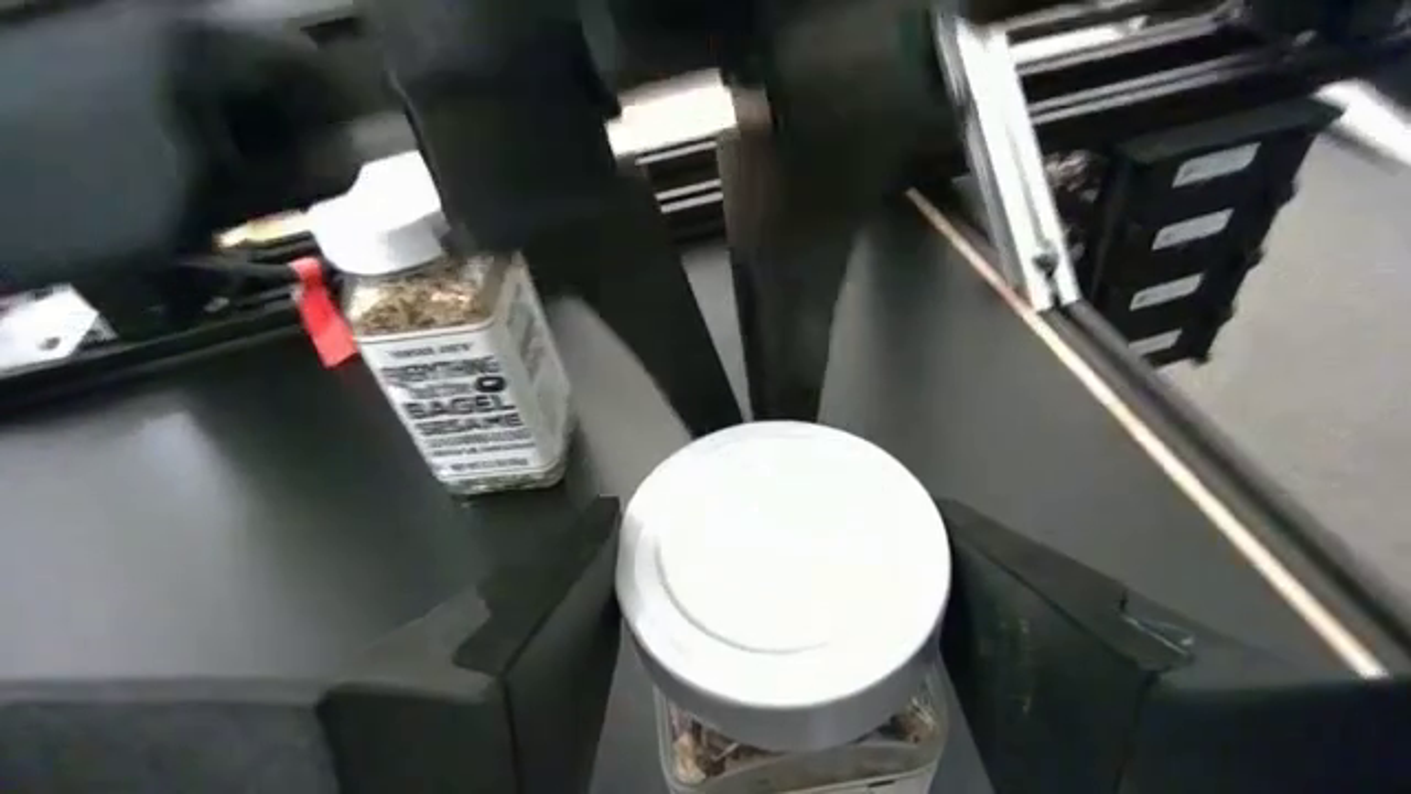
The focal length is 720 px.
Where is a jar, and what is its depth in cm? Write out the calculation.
Pixel: (783, 585)
Opposite edges: (620, 607), (944, 607)
Apparent span = 944 - 620 = 324 px
Real span ≈ 3.8 cm
Distance = focal length × real span / apparent span = 720 × 3.8 / 324 = 8.4 cm
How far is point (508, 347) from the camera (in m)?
0.20
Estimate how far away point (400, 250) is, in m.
0.18
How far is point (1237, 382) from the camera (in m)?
1.25
